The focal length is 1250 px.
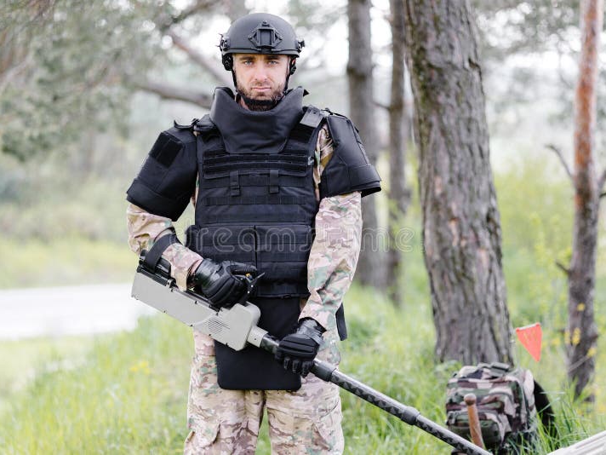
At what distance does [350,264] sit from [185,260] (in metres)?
0.62

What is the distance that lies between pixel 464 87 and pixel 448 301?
1212 millimetres

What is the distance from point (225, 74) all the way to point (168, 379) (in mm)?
6369

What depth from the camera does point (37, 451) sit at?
6627 mm

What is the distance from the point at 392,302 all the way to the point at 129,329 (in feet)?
9.57

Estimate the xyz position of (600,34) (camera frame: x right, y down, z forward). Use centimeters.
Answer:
(204, -132, 856)

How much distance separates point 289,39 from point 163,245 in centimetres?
92

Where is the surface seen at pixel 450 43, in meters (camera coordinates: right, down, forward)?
(0.80, -1.00, 6.77)

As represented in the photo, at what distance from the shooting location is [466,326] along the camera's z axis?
700cm

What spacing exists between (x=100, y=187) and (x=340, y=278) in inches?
1219

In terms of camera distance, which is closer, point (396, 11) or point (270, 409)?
point (270, 409)

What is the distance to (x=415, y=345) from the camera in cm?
820

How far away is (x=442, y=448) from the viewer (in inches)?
242

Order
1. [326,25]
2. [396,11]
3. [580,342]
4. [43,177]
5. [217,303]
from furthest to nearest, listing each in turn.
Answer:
[43,177], [326,25], [396,11], [580,342], [217,303]

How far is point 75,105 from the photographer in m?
12.5

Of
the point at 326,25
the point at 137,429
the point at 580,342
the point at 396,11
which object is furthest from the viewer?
the point at 326,25

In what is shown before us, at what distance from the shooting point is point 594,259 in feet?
28.5

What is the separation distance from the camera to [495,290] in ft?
23.0

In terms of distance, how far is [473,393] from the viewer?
5269 millimetres

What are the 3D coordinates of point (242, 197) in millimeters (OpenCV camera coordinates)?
(-228, -113, 4675)

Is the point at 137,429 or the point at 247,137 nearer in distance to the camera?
the point at 247,137

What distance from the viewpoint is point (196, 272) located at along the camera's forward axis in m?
4.60
